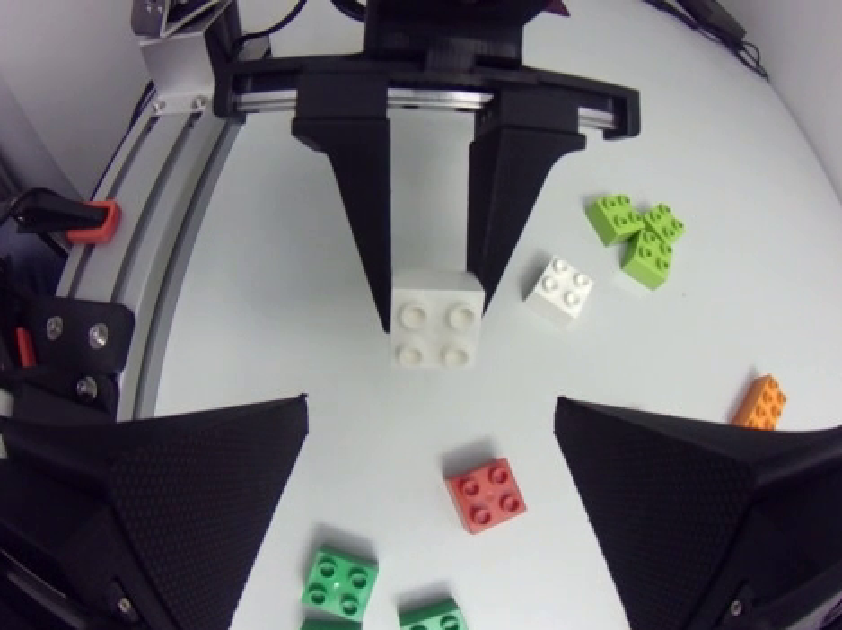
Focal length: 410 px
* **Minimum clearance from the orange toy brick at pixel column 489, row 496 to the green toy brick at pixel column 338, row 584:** 4.8 cm
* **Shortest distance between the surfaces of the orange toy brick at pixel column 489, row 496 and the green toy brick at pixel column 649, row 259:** 16.0 cm
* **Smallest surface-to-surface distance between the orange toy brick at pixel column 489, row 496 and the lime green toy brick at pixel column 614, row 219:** 17.1 cm
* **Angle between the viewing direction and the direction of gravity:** 23°
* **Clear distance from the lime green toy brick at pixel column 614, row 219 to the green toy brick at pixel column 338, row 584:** 25.2 cm
